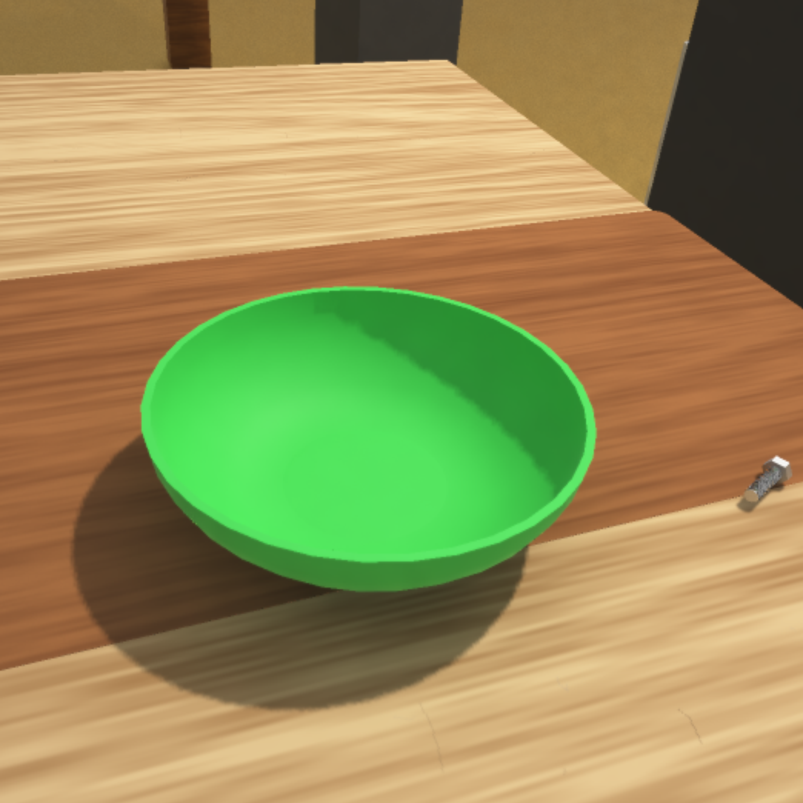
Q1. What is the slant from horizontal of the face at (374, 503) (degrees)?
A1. 0

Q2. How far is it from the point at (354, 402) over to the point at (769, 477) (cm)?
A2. 16.5

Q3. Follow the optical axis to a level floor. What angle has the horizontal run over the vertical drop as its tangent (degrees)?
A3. 54

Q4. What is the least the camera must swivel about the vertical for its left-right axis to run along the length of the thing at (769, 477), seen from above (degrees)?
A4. 46

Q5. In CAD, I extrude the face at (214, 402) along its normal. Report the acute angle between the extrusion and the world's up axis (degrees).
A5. 49

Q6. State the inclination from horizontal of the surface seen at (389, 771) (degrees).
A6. 0

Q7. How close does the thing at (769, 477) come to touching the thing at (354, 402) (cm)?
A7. 7.4

